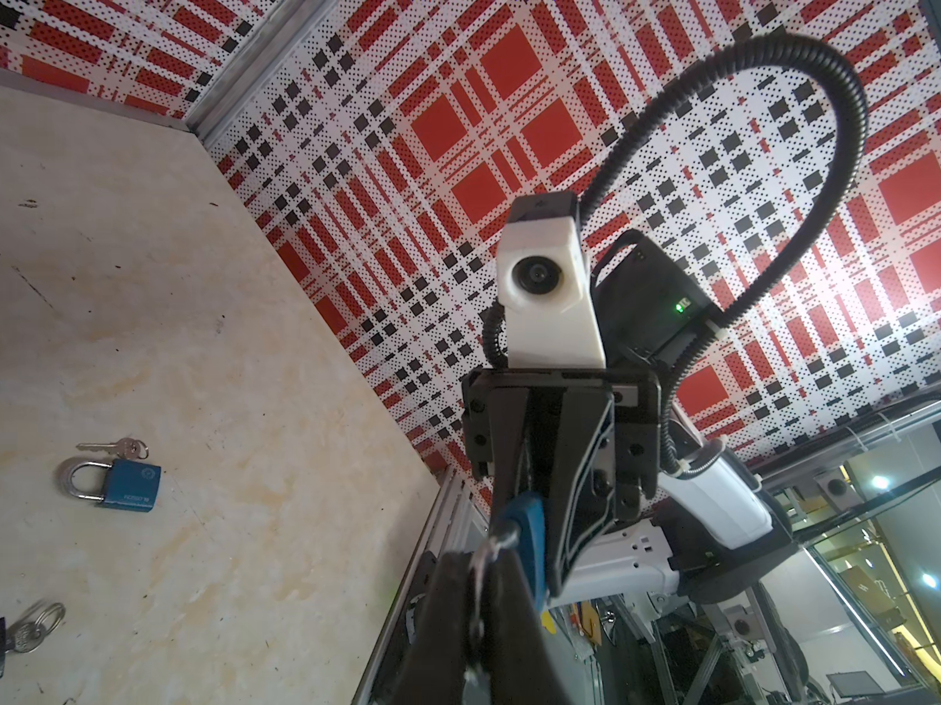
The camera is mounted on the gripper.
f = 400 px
- the blue padlock at pixel 129,490 depth estimate (centimetres): 32.7
- the silver key at pixel 129,449 offset left or right (centimetres; use signs: + is right): -30.6
- the blue padlock at pixel 129,490 left/right from fingers (centimetres; use signs: + is right): -28.4
